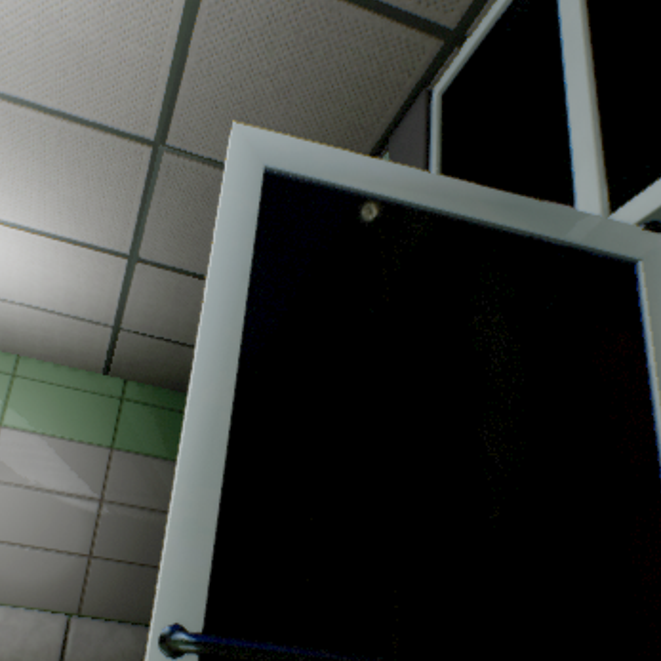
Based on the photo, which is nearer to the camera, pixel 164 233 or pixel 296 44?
pixel 296 44

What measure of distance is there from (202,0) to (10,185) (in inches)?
63.8

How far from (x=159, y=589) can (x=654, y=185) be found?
1385mm

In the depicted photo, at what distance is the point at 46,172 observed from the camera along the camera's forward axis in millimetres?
3303

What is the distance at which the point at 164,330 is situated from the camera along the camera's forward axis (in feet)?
15.5

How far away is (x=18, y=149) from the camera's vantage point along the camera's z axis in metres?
3.17

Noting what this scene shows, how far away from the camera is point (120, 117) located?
300 centimetres

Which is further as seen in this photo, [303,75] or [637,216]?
[303,75]

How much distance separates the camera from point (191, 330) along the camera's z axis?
4.71 m

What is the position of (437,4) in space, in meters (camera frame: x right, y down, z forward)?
(0.35, -1.16, 2.58)

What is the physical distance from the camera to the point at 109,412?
538cm

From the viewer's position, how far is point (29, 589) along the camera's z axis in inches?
174

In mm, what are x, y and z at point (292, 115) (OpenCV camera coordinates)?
(-210, -952, 2999)

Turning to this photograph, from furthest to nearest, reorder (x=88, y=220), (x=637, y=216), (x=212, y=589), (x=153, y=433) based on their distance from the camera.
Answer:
(x=153, y=433) > (x=88, y=220) > (x=637, y=216) > (x=212, y=589)

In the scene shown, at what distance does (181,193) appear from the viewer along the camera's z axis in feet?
11.3

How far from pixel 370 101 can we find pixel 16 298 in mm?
3013

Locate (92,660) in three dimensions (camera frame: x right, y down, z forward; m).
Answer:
(-1.85, 2.56, 4.17)

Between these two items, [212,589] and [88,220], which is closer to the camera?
[212,589]

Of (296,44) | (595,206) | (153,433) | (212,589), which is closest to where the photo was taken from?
(212,589)

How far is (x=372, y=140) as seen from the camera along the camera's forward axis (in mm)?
3121

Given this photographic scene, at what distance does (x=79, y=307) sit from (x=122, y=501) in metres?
1.80

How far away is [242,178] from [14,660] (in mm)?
4399

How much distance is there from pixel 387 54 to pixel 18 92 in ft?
5.50
